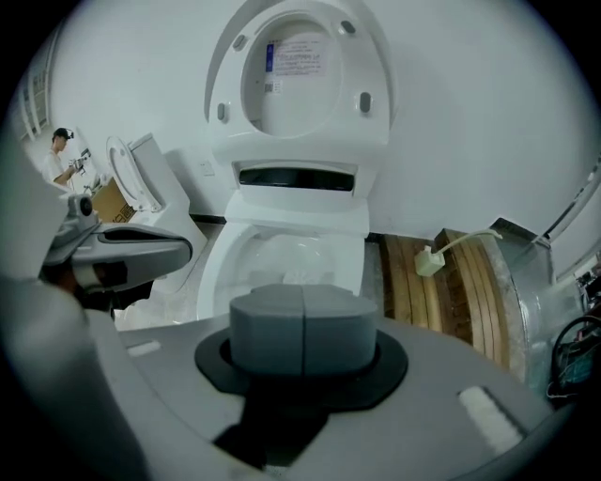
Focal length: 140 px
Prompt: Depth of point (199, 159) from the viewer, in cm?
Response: 55.1 cm

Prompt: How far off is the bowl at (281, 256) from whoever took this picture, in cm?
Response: 50.0 cm

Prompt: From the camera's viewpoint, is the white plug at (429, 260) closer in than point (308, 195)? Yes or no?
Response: no

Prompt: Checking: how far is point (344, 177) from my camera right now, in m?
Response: 0.309 m

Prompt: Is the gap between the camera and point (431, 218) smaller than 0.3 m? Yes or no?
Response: no

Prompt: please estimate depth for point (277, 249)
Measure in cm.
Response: 49.5 cm

